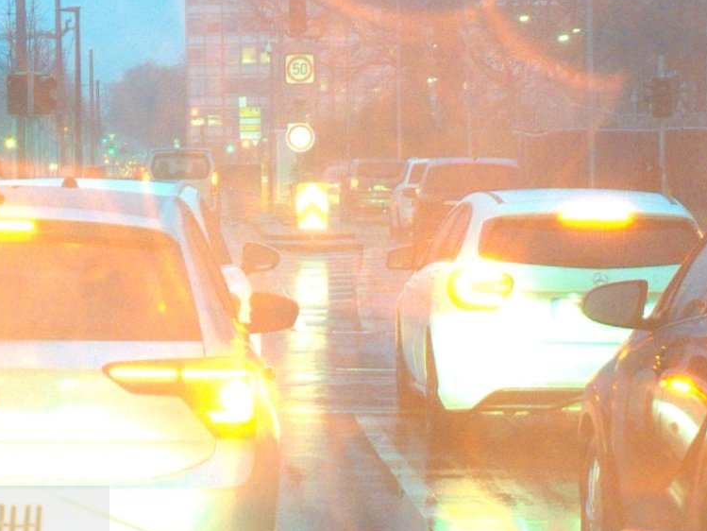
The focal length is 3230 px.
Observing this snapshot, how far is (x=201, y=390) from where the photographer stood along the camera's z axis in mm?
8898

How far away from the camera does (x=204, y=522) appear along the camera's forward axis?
885 centimetres

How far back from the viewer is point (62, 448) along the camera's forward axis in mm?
8812

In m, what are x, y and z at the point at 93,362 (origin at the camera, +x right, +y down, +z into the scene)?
(-0.71, 0.26, 8.83)

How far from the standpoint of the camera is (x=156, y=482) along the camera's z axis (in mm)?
8864

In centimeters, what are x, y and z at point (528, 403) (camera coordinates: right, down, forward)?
(94, 74, 1751)

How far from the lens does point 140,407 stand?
8.85 meters

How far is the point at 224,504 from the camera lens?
884cm

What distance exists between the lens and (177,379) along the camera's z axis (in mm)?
8902

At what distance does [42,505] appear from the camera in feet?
29.0

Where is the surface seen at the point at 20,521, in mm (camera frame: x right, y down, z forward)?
(-905, 690, 8776)

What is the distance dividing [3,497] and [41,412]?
0.25 meters

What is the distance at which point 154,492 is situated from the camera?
8.88 m
